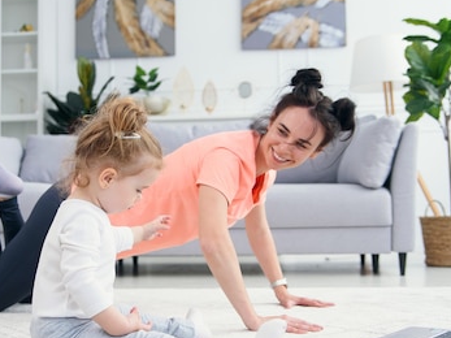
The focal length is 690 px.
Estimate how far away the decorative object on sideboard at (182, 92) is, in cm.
537.1
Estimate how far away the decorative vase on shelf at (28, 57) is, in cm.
551.2
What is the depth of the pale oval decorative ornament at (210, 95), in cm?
532.4
